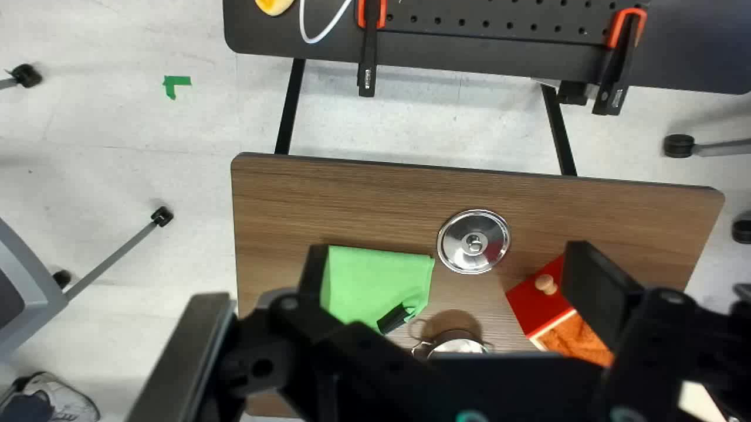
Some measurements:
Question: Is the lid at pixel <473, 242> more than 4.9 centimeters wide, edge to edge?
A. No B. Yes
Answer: B

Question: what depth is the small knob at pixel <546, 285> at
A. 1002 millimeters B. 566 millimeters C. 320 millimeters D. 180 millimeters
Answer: B

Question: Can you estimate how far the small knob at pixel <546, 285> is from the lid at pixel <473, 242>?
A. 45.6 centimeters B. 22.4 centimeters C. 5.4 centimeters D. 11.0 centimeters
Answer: D

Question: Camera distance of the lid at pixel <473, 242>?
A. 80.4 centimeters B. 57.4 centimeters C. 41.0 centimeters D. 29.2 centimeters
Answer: B

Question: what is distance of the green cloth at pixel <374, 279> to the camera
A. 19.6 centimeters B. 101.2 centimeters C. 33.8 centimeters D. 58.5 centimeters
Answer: D

